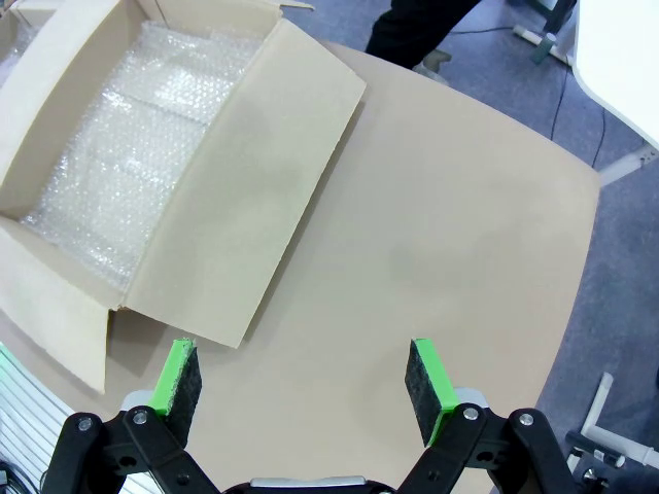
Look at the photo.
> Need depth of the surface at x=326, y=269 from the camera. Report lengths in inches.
15.9 in.
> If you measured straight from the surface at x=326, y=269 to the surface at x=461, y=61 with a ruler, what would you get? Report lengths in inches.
58.8 in.
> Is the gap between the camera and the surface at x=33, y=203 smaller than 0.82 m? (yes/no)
Yes.
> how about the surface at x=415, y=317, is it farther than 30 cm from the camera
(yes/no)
Yes.
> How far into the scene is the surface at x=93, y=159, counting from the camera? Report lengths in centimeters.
42.0 cm.
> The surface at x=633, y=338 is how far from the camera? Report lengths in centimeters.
124.5 cm.
